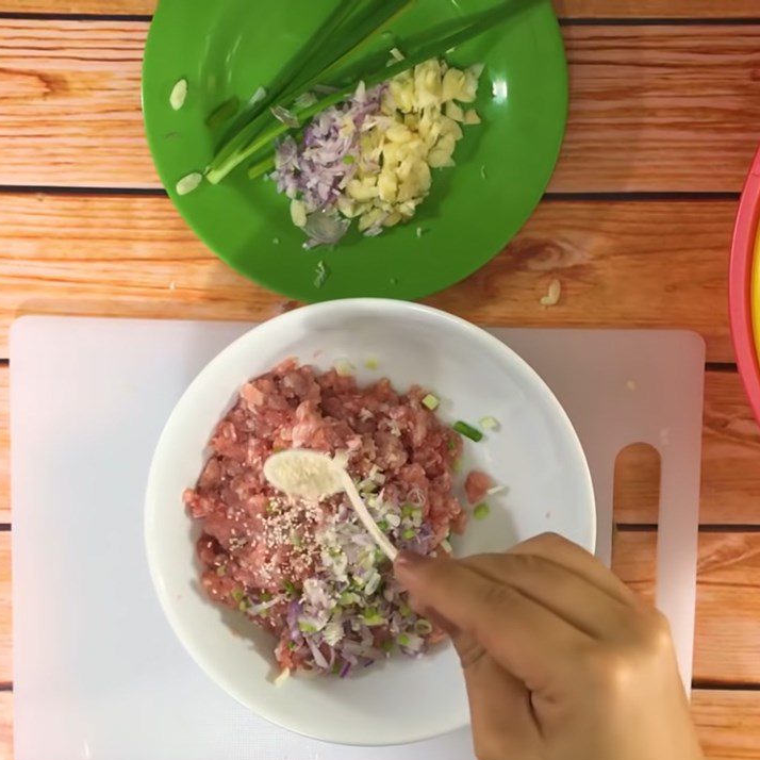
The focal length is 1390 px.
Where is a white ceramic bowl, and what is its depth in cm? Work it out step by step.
Location: (502, 456)
Opposite edges: (231, 692), (486, 334)
Size in the image = √((486 − 231)² + (692 − 334)²) = 440 px
Real size ≈ 21.6 cm
Distance from the camera = focal length × real size ÷ size in the image = 1390 × 21.6 ÷ 440 = 68.2 cm
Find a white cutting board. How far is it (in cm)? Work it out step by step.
Location: (112, 599)
Opposite edges: (16, 605), (697, 440)
Size in the image = √((697 − 16)² + (605 − 440)²) = 701 px
Real size ≈ 36.6 cm
Distance from the camera = focal length × real size ÷ size in the image = 1390 × 36.6 ÷ 701 = 72.6 cm
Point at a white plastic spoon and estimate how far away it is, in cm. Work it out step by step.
Location: (320, 485)
Opposite edges: (275, 453), (397, 554)
Size in the image = √((397 − 275)² + (554 − 453)²) = 158 px
Real size ≈ 7.6 cm
Distance from the camera = focal length × real size ÷ size in the image = 1390 × 7.6 ÷ 158 = 66.9 cm
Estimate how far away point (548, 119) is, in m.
0.684
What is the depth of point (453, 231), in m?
0.693
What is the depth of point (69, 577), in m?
0.723
